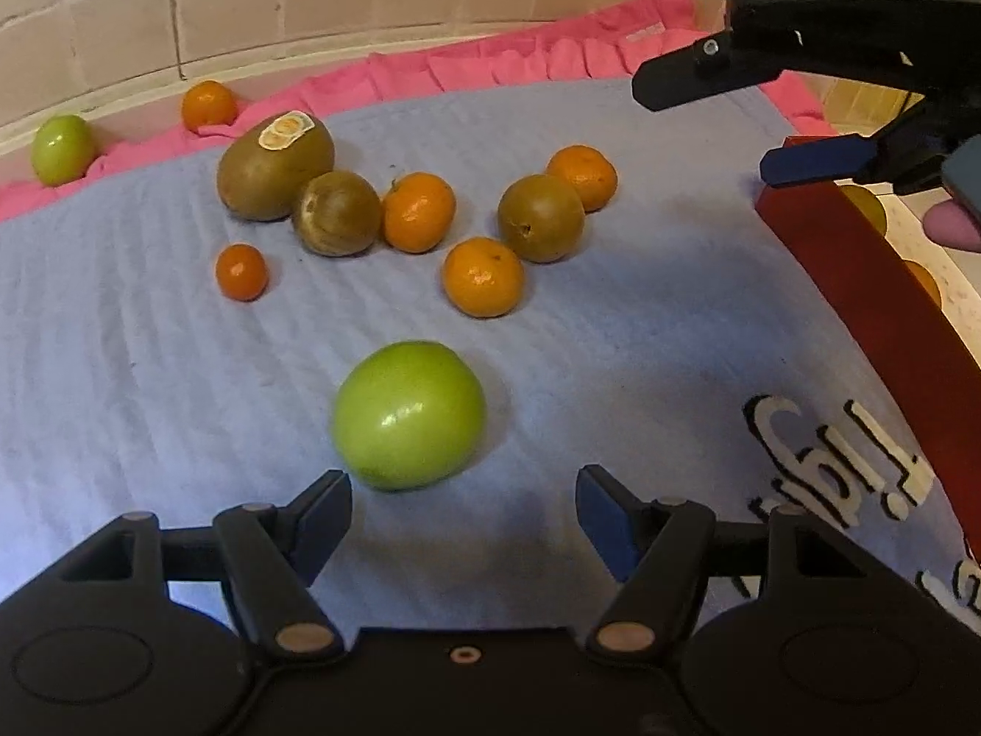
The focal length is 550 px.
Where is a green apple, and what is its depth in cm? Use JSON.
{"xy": [411, 411], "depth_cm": 17.3}
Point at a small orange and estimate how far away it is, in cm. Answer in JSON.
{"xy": [480, 271], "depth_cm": 23.6}
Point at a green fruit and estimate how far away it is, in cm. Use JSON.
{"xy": [260, 182], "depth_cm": 24.5}
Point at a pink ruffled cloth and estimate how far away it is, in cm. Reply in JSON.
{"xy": [607, 42], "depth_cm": 45.1}
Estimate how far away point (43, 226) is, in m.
0.243
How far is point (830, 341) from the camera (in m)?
0.279
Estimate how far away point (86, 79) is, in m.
0.277
